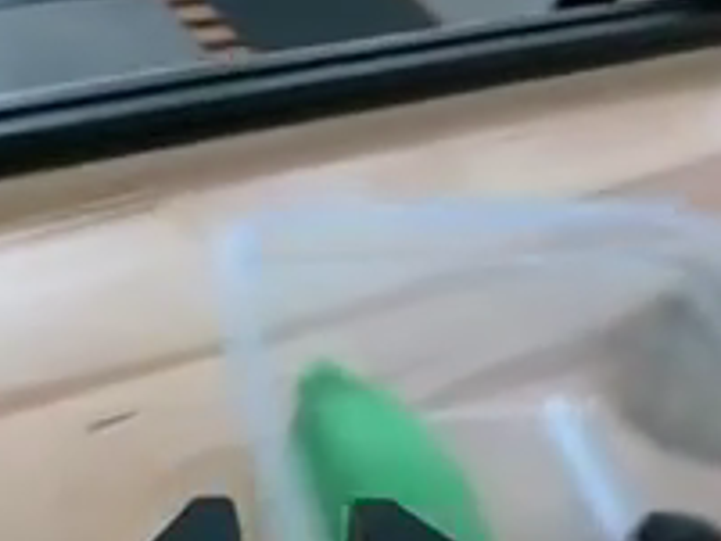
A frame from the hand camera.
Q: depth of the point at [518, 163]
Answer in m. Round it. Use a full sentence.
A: The distance from the camera to the point at [518, 163] is 0.49 m.
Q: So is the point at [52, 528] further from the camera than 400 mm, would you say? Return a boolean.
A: false
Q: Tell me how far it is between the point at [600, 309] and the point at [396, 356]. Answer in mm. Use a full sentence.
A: The segment joining the point at [600, 309] and the point at [396, 356] has a length of 88 mm.
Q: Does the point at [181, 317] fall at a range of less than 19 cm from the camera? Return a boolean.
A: false
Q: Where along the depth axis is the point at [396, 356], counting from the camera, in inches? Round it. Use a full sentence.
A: From the viewpoint of this photo, the point at [396, 356] is 15 in away.
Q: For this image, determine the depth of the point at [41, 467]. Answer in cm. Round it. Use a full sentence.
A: Relative to the camera, the point at [41, 467] sits at a depth of 32 cm.
